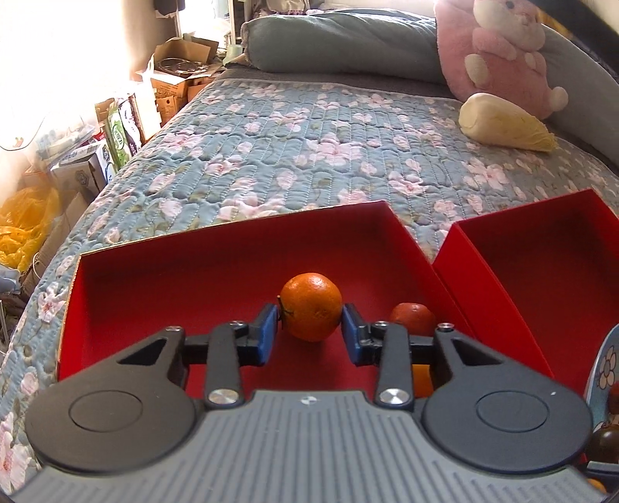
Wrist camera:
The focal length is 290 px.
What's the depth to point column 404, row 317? Maybe 6.2 in.
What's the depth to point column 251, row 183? Maybe 11.0 in.
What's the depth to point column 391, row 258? Maybe 8.3 in.
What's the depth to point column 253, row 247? Maybe 8.1 in.
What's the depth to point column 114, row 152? Maybe 39.6 in.
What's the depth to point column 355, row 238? Maybe 8.7 in.
